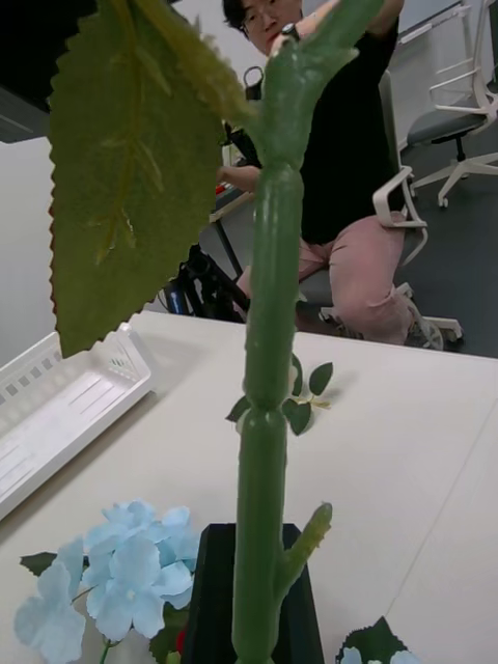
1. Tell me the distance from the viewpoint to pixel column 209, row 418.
55.8 cm.
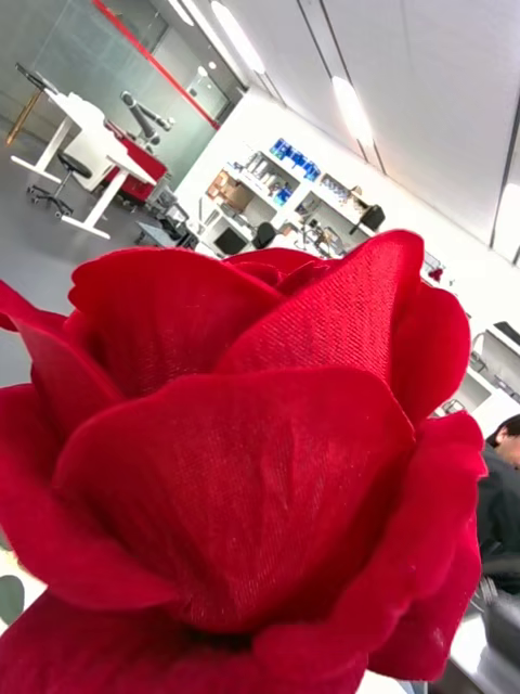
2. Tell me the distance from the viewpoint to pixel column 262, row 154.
551.0 cm.
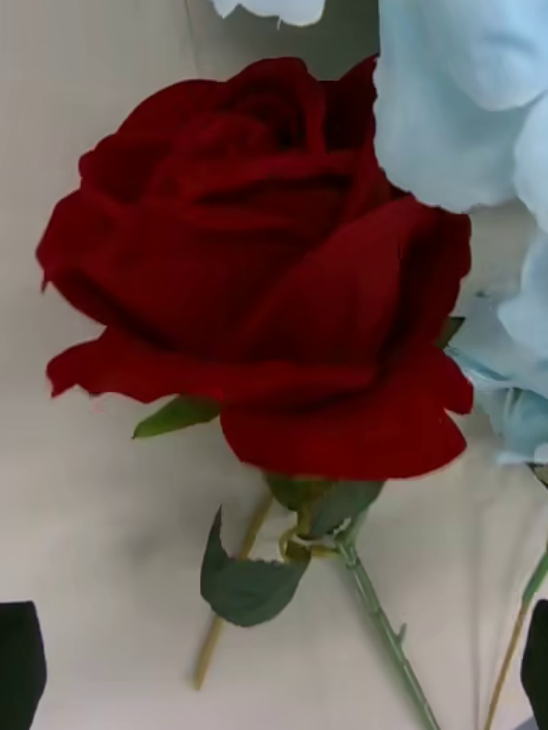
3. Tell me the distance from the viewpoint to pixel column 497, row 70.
6.1 cm.
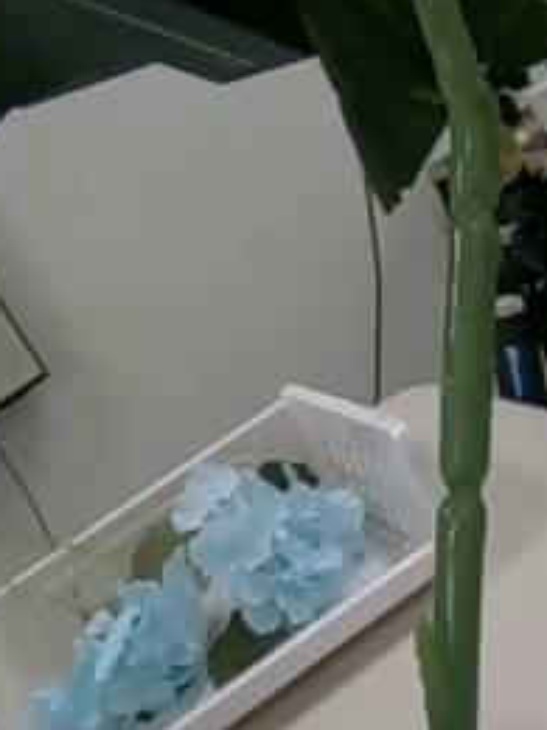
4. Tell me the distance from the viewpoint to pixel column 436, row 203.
268.8 cm.
